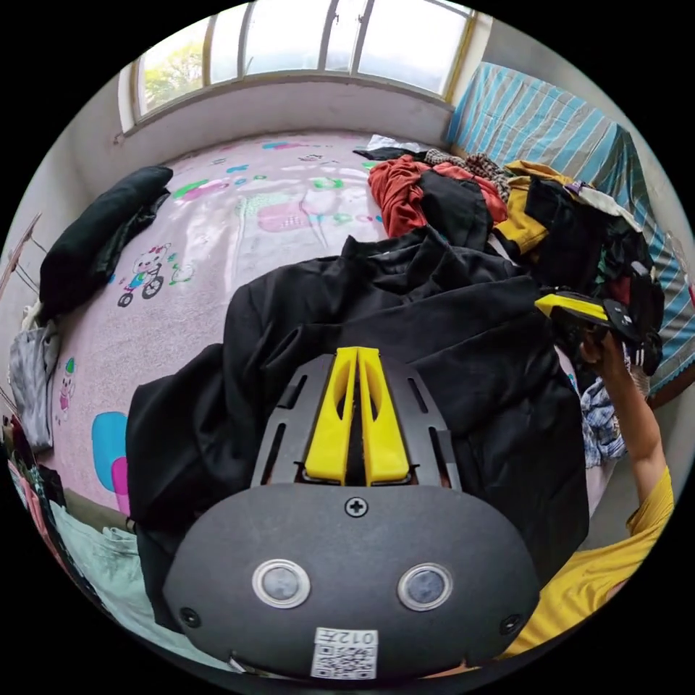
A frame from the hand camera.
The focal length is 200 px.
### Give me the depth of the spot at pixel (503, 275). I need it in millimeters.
320

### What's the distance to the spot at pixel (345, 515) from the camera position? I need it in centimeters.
4.4

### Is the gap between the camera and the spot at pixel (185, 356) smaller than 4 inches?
no

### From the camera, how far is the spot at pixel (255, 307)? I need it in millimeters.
218

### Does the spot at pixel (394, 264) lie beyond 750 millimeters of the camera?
no

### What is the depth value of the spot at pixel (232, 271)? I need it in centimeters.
31.2

